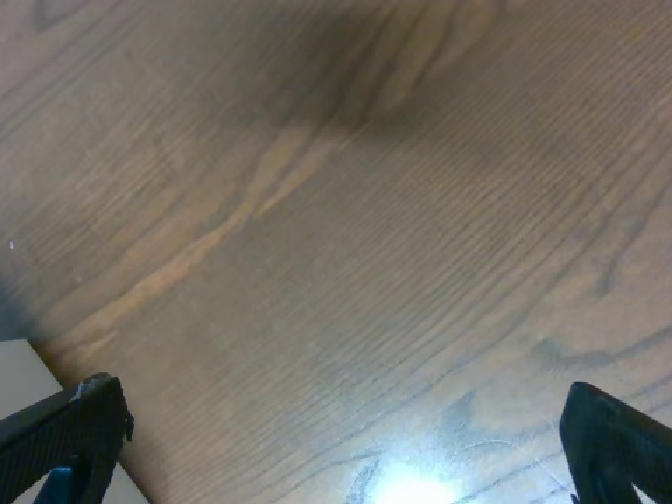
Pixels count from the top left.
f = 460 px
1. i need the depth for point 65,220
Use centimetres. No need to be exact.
36 cm.
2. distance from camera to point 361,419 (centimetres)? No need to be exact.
30 cm.
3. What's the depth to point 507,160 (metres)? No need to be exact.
0.29 m.
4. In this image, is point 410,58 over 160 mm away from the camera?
Yep.
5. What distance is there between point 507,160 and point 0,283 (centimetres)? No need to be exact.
40 cm.
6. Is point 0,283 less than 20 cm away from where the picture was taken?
Nope.
